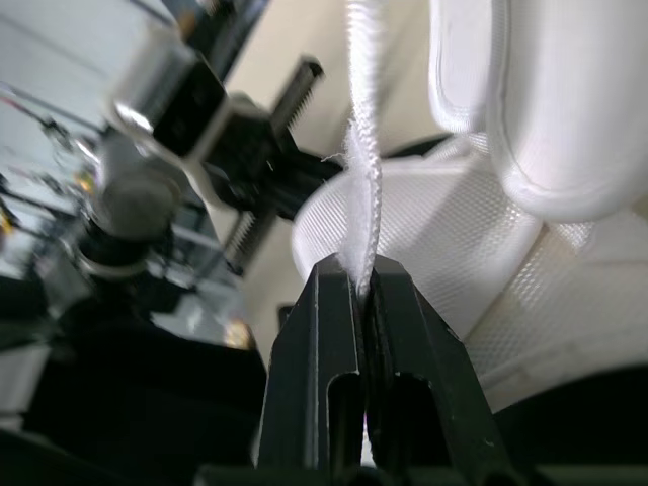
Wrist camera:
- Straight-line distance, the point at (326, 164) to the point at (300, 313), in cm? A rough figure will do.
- Approximately 14 cm.
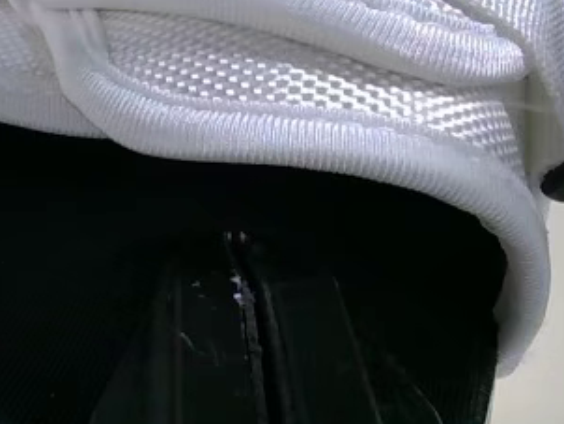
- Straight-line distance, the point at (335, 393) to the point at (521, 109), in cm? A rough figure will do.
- Approximately 5 cm.
